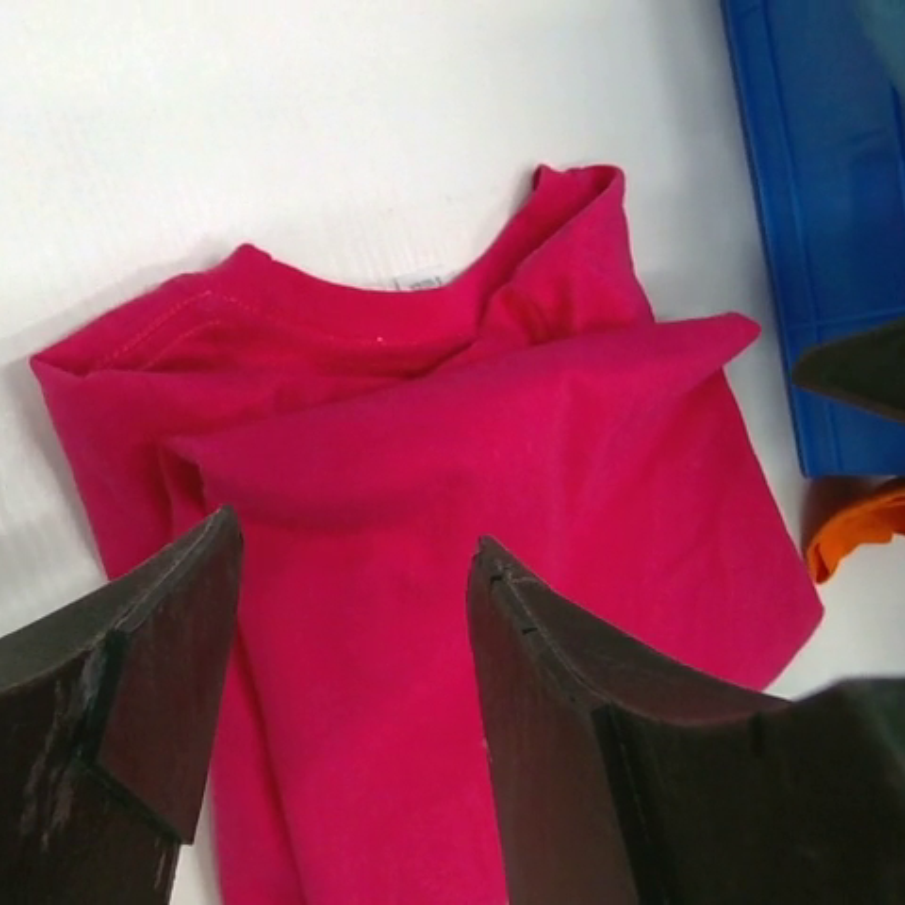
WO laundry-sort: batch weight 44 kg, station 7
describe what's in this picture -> A wrist-camera view of dark gripper fingers over a crumpled pink-red shirt on a white surface, with part of a blue bin and a bit of orange fabric at the right.
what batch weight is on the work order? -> 44 kg
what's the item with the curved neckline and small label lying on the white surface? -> a T-shirt
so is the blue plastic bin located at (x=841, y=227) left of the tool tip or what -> No
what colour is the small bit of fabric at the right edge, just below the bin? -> It's orange.
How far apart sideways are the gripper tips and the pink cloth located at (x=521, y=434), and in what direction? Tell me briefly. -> Roughly 2.1 inches right for the pink cloth located at (x=521, y=434).
